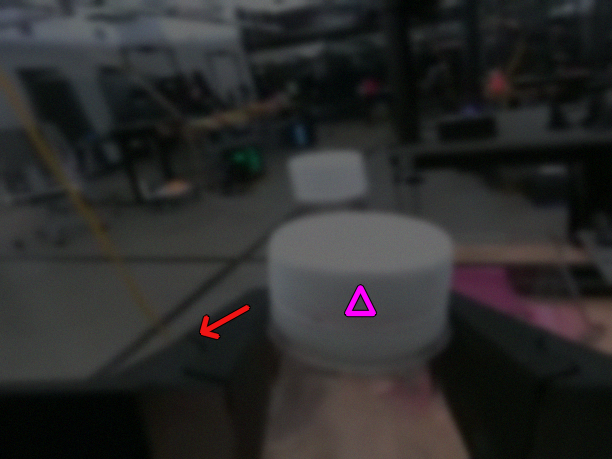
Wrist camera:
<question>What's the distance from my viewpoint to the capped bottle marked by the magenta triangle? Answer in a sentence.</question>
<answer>The capped bottle marked by the magenta triangle lies at roughly 78 millimetres from the camera.</answer>
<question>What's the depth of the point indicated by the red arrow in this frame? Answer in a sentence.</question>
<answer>In this image, the depth of the point indicated by the red arrow is roughly 79 millimetres.</answer>
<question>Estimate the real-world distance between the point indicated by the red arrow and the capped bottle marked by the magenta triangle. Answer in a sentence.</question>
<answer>Measured point to point, the point indicated by the red arrow and the capped bottle marked by the magenta triangle are 31 millimetres apart.</answer>
